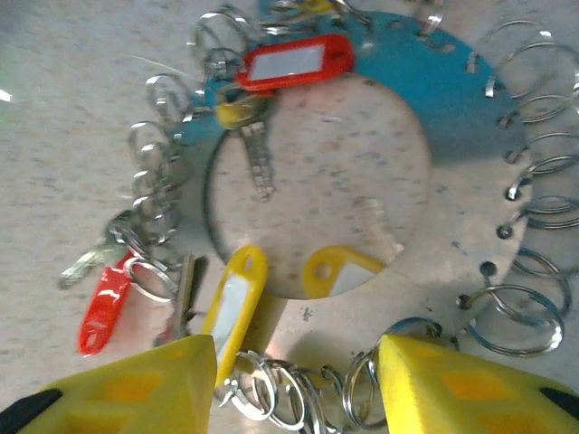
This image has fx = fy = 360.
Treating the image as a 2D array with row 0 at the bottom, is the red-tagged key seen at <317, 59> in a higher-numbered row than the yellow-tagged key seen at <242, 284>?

Yes

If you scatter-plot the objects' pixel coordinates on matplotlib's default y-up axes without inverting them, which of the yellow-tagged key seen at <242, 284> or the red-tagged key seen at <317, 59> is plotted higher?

The yellow-tagged key

